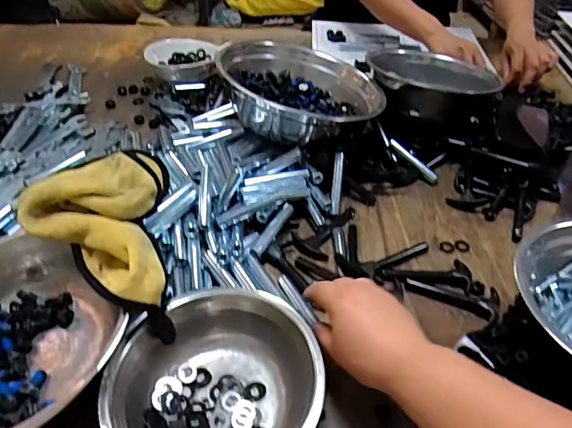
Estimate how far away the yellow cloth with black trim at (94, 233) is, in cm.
51.6
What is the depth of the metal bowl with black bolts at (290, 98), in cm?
73.6
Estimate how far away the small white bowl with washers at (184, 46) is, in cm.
92.7
